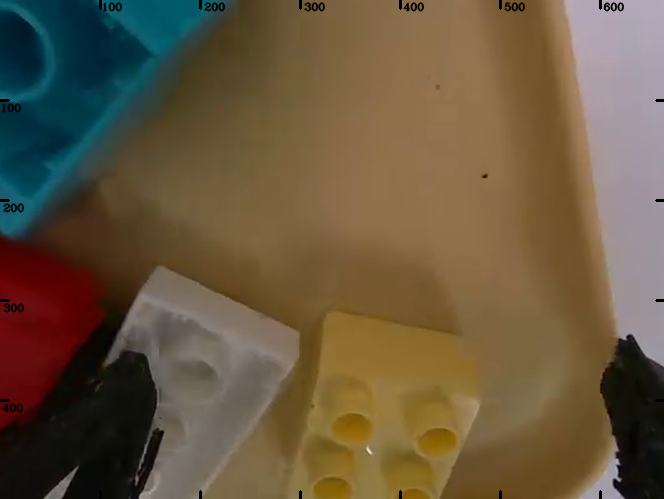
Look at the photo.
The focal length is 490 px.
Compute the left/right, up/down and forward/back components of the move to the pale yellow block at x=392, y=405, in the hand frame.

Right: 4 millimeters; down: 5 millimeters; back: 2 millimeters

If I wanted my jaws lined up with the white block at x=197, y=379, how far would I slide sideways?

Left: 34 millimeters

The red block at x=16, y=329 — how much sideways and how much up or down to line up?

Left: 63 millimeters; up: 15 millimeters

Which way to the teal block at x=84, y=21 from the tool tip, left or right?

Left

